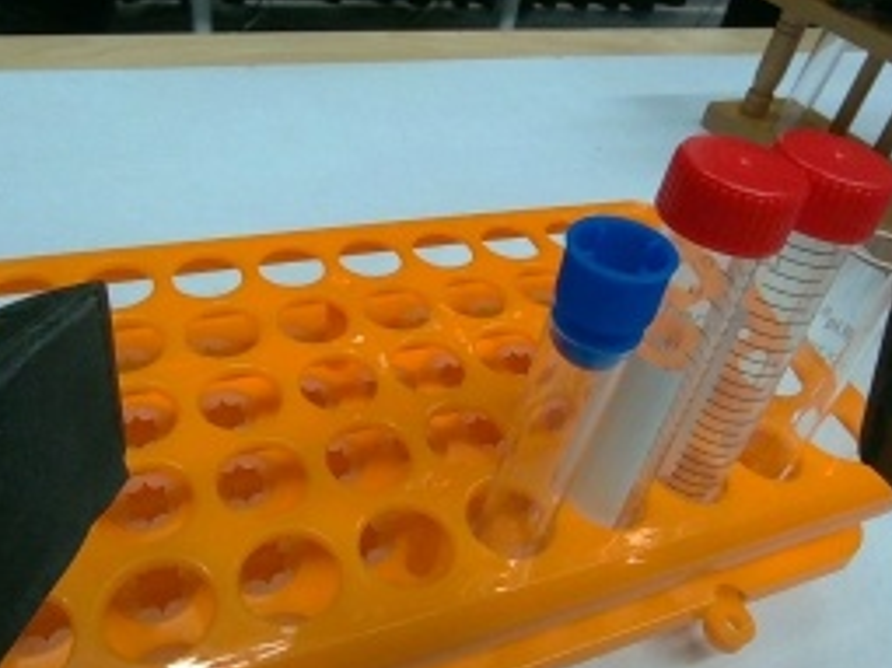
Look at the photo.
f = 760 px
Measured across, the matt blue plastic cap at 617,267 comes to 1.4 centimeters.
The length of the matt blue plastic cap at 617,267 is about 2.2 centimeters.
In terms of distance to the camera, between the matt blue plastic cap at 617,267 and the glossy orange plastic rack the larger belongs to the glossy orange plastic rack.
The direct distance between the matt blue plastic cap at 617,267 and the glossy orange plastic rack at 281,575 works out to 8.6 centimeters.
